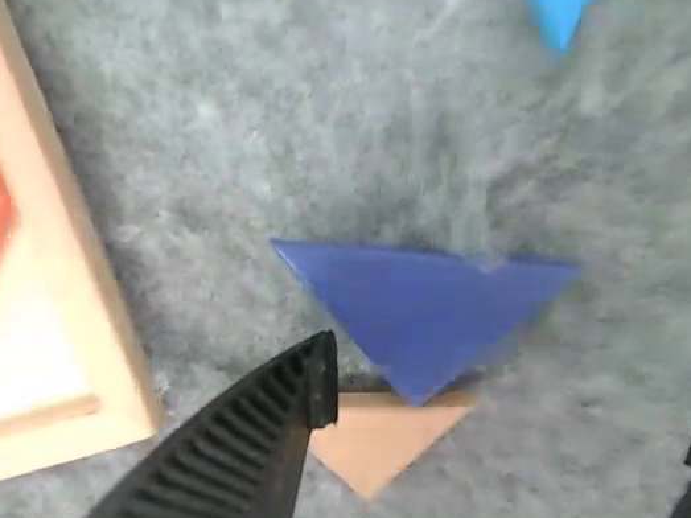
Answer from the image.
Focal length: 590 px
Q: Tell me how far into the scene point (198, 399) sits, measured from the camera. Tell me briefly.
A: Point (198, 399) lies at roughly 14.4 cm from the camera.
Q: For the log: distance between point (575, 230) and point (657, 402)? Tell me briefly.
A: distance from point (575, 230) to point (657, 402) is roughly 4.6 cm
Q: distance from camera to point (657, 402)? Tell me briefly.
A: In camera coordinates, point (657, 402) has a depth of 13.6 cm.
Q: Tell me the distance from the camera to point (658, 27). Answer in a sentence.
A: The distance between the camera and point (658, 27) comes out to 11.8 cm.
